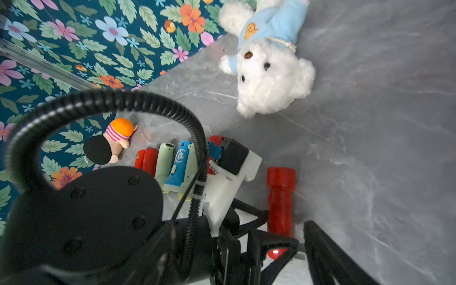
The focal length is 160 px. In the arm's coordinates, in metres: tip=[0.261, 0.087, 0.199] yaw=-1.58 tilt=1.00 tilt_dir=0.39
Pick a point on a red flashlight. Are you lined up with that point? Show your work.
Red flashlight: at (281, 175)
Going straight down, the gripper lands at: (302, 221)
Offset right in the picture ≈ -0.012 m
Offset up in the picture ≈ 0.059 m
Picture right, in the arm's axes = (cos(yaw), sin(yaw)) = (cos(-1.58), sin(-1.58)) = (-0.009, -1.000)
Picture up, in the arm's axes = (-sin(yaw), cos(yaw)) = (1.000, -0.009)
Move = offset right × picture right + offset up × picture up = -0.012 × (-0.009, -1.000) + 0.059 × (1.000, -0.009) = (0.059, 0.011) m
Goal = tip + move = (0.261, 0.087) + (0.059, 0.011) = (0.320, 0.098) m
Distance to move = √(0.059² + 0.011²) = 0.060 m
Lined up (within 0.02 m)? 0.060 ≥ 0.02, so no
